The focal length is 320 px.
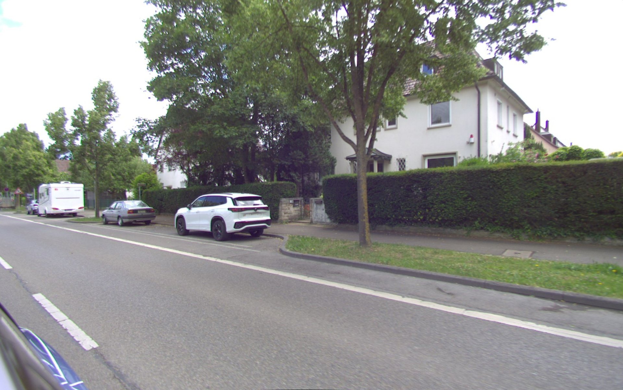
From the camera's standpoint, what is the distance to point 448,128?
55.7 feet

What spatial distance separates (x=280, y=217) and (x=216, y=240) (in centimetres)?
478

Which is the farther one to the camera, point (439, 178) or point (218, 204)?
point (218, 204)

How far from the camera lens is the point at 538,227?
8.76 metres

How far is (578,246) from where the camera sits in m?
7.85

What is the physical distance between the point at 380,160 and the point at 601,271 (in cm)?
1400

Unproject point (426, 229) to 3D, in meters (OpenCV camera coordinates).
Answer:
(3.98, 1.16, 10.78)

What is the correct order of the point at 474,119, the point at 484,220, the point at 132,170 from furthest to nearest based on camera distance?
1. the point at 132,170
2. the point at 474,119
3. the point at 484,220

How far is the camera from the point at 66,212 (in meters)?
27.4

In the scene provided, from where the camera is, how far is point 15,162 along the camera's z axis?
38.1 metres

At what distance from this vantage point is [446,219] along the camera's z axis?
10.5 meters

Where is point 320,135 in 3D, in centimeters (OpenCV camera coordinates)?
(77, -329, 1876)

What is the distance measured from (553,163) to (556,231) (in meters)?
1.73

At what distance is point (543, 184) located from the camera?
826 centimetres

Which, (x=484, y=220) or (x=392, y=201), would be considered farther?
(x=392, y=201)

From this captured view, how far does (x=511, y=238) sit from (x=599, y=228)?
1.88 m

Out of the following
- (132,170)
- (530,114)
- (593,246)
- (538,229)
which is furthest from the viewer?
(132,170)

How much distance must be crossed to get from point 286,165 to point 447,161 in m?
10.1

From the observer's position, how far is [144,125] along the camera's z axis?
57.7 feet

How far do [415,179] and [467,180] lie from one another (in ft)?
5.17

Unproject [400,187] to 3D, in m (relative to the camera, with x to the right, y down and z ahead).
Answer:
(3.25, -0.22, 11.16)

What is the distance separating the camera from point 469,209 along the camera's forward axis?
958cm
